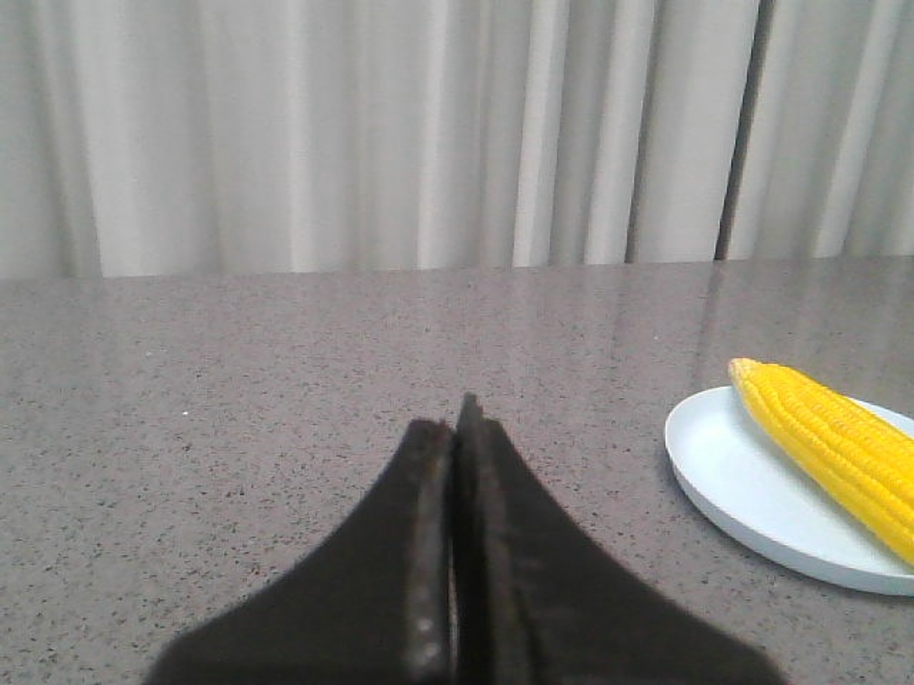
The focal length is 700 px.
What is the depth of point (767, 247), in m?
0.852
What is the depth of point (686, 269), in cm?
79.4
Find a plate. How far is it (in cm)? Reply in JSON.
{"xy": [734, 474], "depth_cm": 41.6}
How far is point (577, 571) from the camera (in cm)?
7.4
